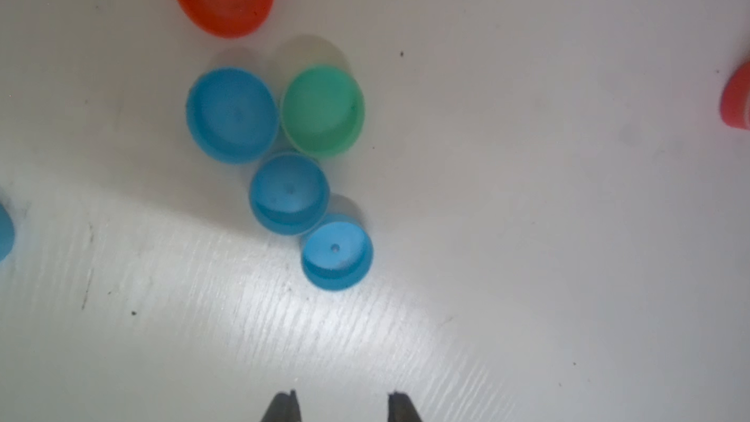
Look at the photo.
Question: Please report the distance between the lens and the small round blue plastic cap @ (233, 118). Give it in inches.
Answer: Roughly 4.3 in.

Question: How much is the width of the small round blue plastic cap @ (233, 118)? Give it in inches.
Answer: About 1.0 in across.

